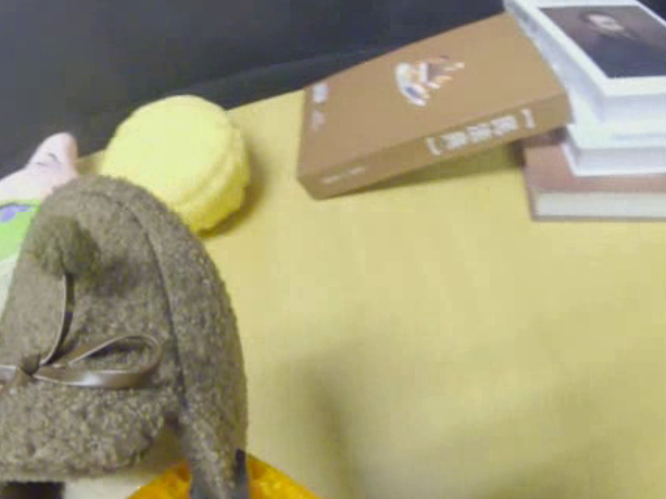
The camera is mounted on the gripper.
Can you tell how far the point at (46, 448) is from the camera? approximately 10.4 centimeters
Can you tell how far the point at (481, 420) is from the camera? approximately 33.8 centimeters
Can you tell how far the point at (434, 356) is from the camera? approximately 37.5 centimeters
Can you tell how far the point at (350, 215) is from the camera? approximately 47.6 centimeters
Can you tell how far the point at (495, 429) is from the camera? approximately 33.1 centimeters
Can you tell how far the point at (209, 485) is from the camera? approximately 11.3 centimeters
